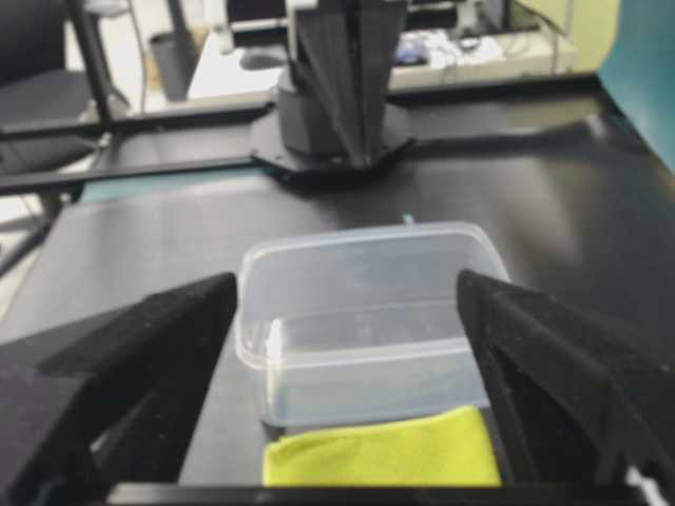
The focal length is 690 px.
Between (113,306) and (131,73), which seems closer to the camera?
(113,306)

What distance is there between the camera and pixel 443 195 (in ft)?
2.392

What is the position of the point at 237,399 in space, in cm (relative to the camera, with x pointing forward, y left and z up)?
(53.8, 7.5, -10.7)

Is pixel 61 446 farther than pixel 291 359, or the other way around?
pixel 291 359

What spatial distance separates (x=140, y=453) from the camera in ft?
0.390

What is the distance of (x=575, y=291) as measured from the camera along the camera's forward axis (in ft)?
1.971

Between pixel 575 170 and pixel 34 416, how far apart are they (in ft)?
2.422

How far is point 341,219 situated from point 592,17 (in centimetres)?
197.9

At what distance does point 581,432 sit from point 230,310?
0.256 ft

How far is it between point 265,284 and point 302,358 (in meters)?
0.130

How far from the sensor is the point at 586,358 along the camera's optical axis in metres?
0.091

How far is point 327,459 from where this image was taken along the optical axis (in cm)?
44.7

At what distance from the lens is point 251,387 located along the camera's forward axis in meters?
0.546

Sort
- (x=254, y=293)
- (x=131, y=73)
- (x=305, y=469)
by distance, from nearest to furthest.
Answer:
(x=305, y=469)
(x=254, y=293)
(x=131, y=73)

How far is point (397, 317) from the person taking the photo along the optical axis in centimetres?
59.0

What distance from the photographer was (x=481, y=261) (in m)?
0.551

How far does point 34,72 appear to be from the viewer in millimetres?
1772

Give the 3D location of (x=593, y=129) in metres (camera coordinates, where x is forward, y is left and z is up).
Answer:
(0.807, -0.306, 0.158)

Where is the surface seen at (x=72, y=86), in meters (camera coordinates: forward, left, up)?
(1.667, 0.636, 0.429)

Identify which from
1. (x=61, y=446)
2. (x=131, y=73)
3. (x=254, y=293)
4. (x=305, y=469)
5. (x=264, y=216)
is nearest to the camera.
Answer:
(x=61, y=446)

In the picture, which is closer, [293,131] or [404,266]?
[404,266]

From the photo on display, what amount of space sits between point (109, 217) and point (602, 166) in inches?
21.29

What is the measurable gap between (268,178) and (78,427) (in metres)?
0.708
